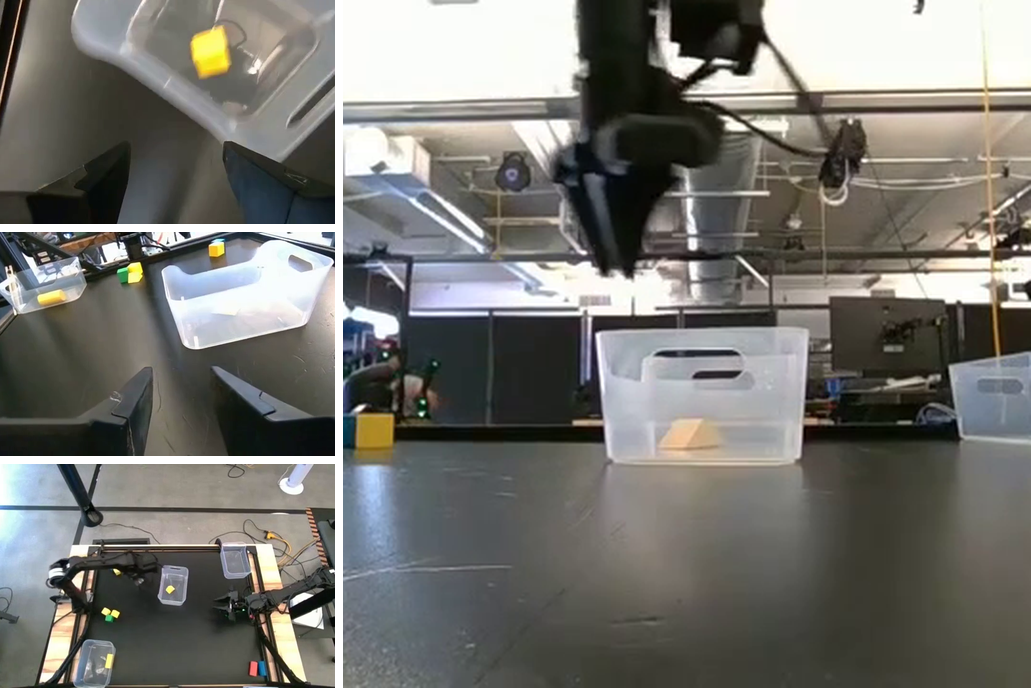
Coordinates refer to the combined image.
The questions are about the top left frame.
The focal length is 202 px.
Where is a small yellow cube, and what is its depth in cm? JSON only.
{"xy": [210, 51], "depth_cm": 19.6}
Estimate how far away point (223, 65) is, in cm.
20.3
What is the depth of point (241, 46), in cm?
19.9
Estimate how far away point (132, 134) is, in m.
0.26
